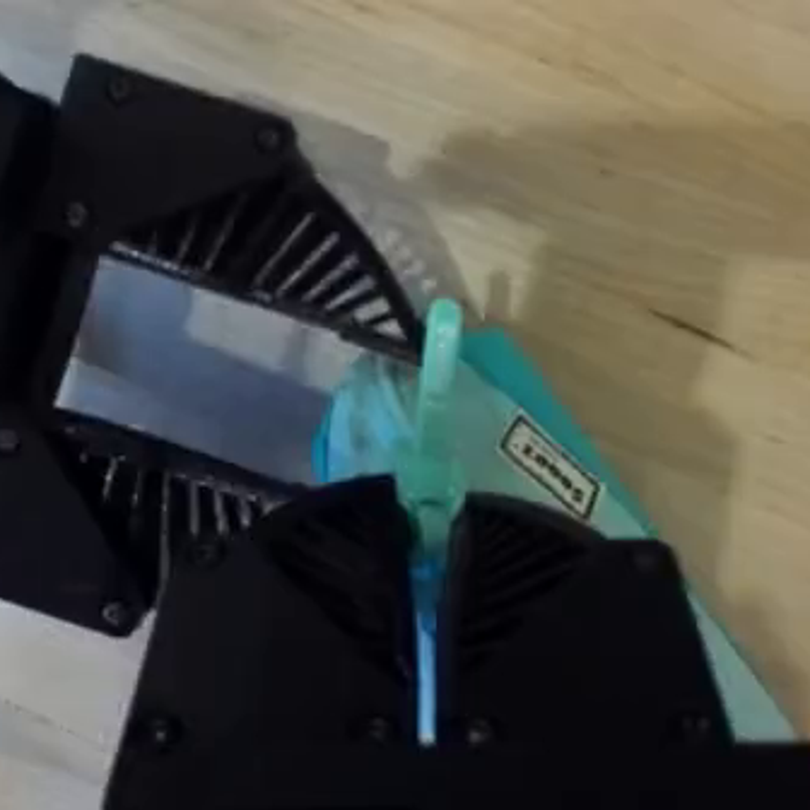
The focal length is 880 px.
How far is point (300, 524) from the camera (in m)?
0.176
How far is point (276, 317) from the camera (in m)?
0.298
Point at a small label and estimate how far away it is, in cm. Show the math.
Position in the image: (529, 447)
Edges: (507, 429), (594, 505)
Apparent size = sqrt((594 - 507)^2 + (505 - 429)^2) = 116 px
True size: about 3.0 cm
Distance = focal length * true size / apparent size = 880 * 3.0 / 116 = 22.8 cm
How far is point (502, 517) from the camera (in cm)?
18.3
